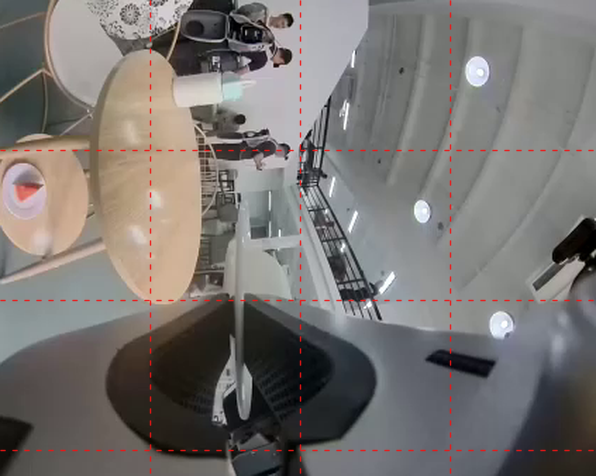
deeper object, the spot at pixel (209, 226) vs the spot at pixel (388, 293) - The spot at pixel (388, 293).
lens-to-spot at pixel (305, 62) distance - 294 cm.
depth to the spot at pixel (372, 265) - 580 cm.
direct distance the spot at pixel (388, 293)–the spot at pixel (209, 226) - 439 cm.
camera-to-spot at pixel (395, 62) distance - 425 cm.
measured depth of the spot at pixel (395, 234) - 547 cm.
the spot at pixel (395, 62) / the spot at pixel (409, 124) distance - 160 cm.
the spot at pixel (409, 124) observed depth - 476 cm.
